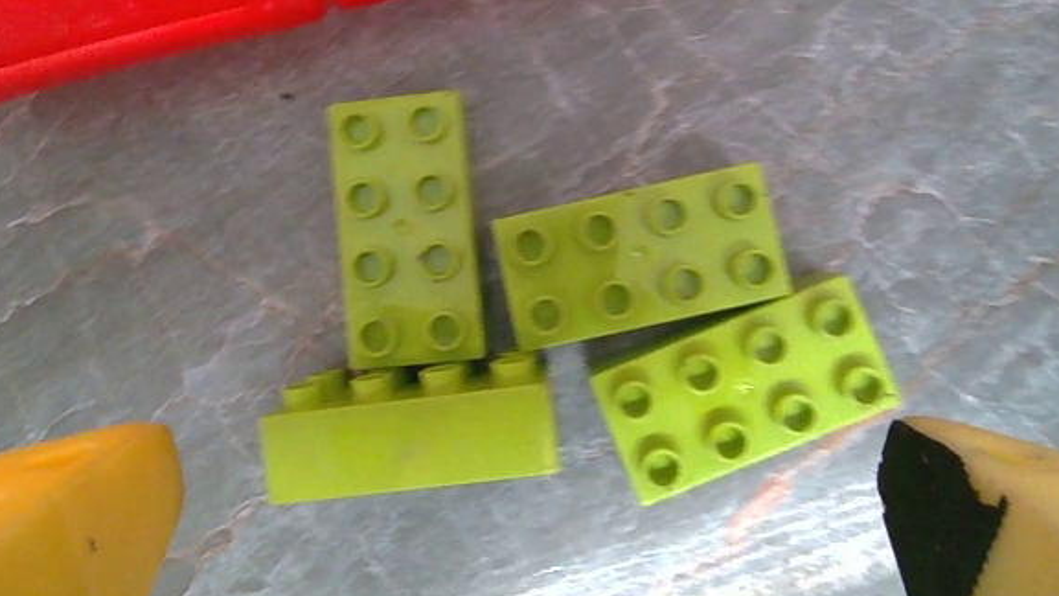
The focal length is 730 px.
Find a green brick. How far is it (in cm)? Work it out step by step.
Location: (638, 254)
Edge pixels: (504, 288), (776, 227)
Span in the image = √((776 − 504)² + (288 − 227)²) = 279 px
Actual span ≈ 6.4 cm
Depth = focal length × actual span / span in the image = 730 × 6.4 / 279 = 16.7 cm
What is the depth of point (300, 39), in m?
0.194
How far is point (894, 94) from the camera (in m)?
0.184
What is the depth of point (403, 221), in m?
0.170
